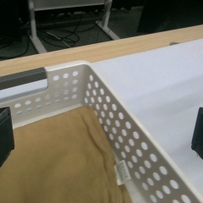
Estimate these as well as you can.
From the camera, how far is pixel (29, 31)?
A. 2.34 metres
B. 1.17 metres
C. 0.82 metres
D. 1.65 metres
D

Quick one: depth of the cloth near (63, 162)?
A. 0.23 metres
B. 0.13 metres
A

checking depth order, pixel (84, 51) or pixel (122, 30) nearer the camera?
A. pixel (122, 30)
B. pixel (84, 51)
B

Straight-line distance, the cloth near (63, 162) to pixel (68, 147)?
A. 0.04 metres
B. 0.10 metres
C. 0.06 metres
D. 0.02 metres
D

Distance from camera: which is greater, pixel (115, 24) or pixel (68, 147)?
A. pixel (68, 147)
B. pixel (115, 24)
B

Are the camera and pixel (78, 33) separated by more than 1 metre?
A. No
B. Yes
B

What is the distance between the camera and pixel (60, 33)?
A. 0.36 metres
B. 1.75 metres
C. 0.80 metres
B

